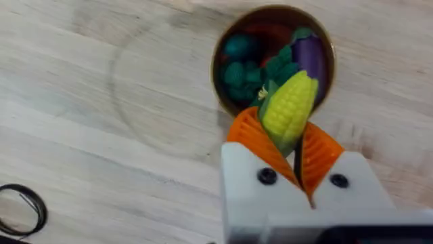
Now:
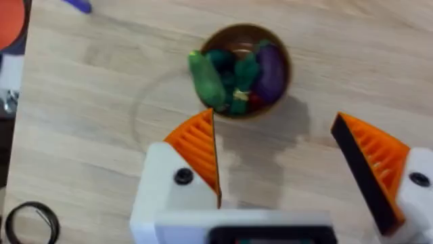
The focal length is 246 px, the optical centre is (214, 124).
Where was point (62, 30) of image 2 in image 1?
out of view
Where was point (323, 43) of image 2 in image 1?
[368, 33]
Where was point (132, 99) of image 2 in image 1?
[131, 80]
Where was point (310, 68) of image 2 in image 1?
[347, 63]
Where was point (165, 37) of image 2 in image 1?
[174, 4]
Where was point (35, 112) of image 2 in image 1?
[12, 85]
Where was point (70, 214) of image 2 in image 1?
[59, 201]
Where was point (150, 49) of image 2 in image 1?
[154, 19]
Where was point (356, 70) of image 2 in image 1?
[401, 70]
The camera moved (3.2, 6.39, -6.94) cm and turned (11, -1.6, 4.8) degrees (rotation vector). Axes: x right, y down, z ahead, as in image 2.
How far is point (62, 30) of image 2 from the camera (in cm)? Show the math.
In image 1: out of view, so can't triangulate
Depth ≈ 47.0 cm
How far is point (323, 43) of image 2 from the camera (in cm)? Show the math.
In image 1: (368, 33)
Lens distortion: small
Corrected for the turn = (368, 33) rotated by (-11, 1.6, -4.8) degrees = (363, 70)
Shift in x = 363 - 323 = 40 px
Pixels from centre = 363 - 214 = 149 px
Depth = (focal length × move right - pixels from centre × move ahead) / shift = (246 × 3.2 - 149 × (-6.94)) / 40 = (787.2 - (-1034.06)) / 40 = 1821.26 / 40 = 45.5 cm
